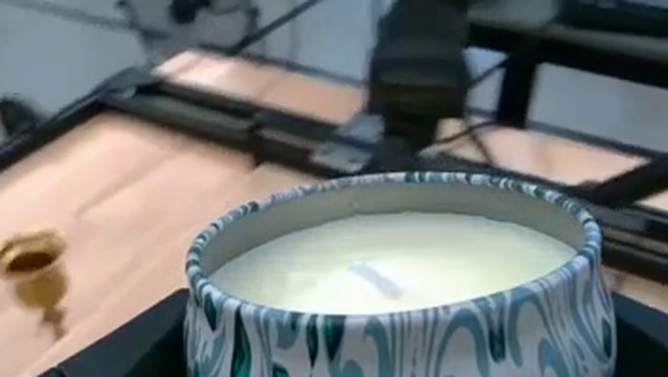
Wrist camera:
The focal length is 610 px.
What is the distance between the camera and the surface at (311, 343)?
0.069 meters, roughly.
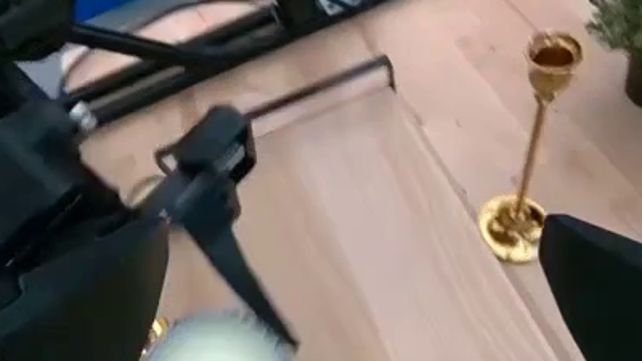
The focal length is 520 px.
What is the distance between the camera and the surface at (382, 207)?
0.379 meters, roughly.
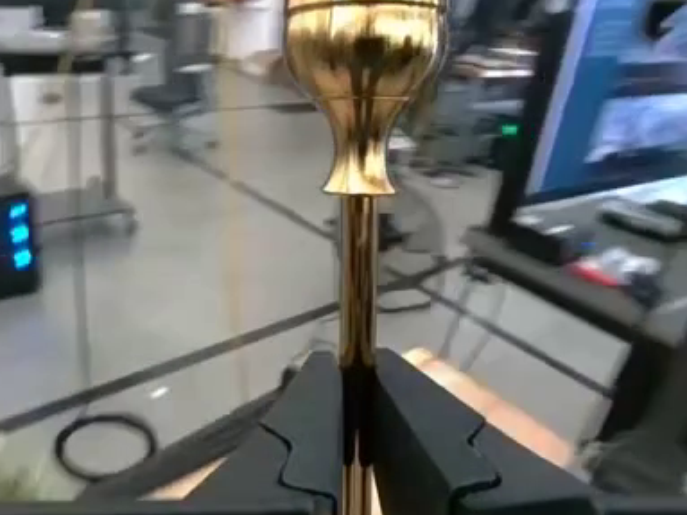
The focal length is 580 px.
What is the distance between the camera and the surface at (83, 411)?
1.942 meters, roughly.
